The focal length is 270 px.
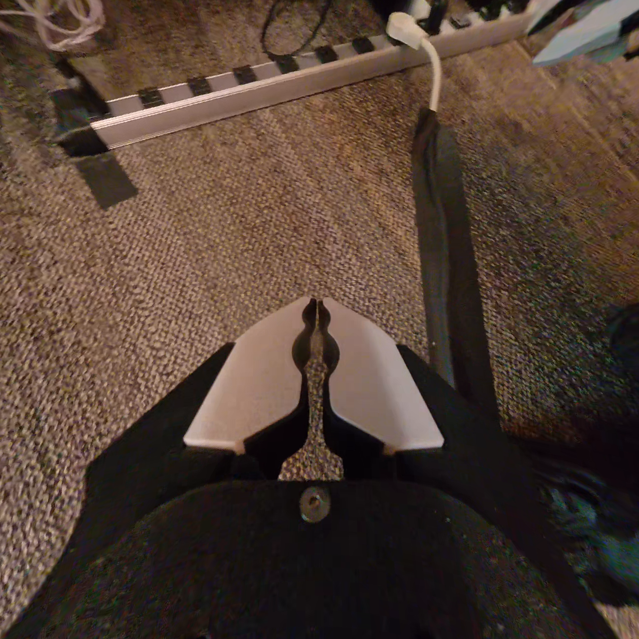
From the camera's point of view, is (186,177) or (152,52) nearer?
(186,177)

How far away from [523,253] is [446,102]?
0.929 feet

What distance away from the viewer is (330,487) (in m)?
0.052

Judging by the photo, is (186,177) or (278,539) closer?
(278,539)

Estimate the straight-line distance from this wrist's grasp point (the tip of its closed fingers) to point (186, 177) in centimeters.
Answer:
32.9

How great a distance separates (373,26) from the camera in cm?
47.4

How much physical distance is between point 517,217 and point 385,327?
0.890 ft

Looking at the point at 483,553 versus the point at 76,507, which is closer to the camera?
the point at 483,553

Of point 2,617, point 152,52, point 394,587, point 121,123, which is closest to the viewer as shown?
point 394,587

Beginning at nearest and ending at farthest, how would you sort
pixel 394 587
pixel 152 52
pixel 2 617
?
1. pixel 394 587
2. pixel 2 617
3. pixel 152 52

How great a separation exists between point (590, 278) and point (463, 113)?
32.0cm

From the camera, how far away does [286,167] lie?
0.377 meters

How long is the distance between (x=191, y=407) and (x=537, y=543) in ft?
0.257

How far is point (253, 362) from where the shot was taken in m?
0.086

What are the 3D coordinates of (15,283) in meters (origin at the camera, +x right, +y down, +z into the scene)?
(-0.339, -0.041, 0.298)

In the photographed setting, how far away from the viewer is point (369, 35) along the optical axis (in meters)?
0.467

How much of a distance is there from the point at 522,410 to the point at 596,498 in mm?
95

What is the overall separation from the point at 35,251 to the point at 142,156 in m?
0.174

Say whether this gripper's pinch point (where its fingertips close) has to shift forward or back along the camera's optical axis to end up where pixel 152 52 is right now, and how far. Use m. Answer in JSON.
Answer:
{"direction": "forward", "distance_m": 0.265}

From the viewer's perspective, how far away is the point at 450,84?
1.486 ft

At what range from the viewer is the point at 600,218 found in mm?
408

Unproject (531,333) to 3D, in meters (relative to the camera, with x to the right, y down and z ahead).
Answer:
(0.274, 0.018, 0.347)

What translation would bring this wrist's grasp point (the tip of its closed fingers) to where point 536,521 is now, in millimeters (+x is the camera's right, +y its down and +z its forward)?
(42, 48, -93)

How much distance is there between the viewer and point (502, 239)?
38.0 centimetres

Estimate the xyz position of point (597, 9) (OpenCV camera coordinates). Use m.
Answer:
(0.223, -0.249, 0.215)

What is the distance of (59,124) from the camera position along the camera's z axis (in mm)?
323

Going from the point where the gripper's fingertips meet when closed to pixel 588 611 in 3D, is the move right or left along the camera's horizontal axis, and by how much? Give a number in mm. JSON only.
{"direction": "right", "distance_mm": 43}
